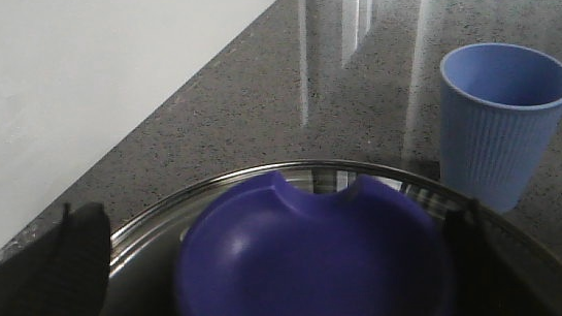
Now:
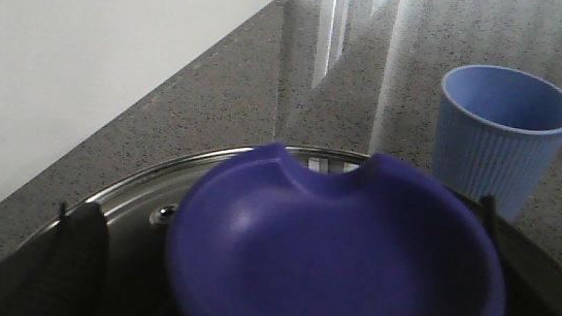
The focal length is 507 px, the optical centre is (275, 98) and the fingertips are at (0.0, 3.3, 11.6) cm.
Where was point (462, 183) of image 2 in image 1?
[467, 160]
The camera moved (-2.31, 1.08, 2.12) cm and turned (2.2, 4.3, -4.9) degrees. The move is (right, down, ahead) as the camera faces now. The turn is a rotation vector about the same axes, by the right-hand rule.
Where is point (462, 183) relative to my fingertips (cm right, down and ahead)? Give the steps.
Same point in image 1: (467, 160)
Lens distortion: small
With the camera's turn undone = (467, 160) rotated by (-2.2, -4.3, 4.9) degrees = (419, 192)
Shift in x = 419 − 462 = -43 px
Pixels from centre = 419 − 275 = 144 px
Depth = (focal length × move right − pixels from centre × move ahead) / shift = (507 × (-2.31) − 144 × 2.12) / (-43) = (-1171.17 − 305.28) / (-43) = -1476.45 / (-43) = 34.3 cm
Right of the camera = (x − centre x) × depth / focal length = (462 − 275) × 34.3 / 507 = 12.7 cm
Down from the camera = (y − centre y) × depth / focal length = (183 − 98) × 34.3 / 507 = 5.8 cm
From the fingertips = (right, down, depth) − fingertips = (12.7, 5.8, 34.3) − (0.0, 3.3, 11.6) = (12.7, 2.5, 22.7) cm
Is that point where the fingertips would close? no
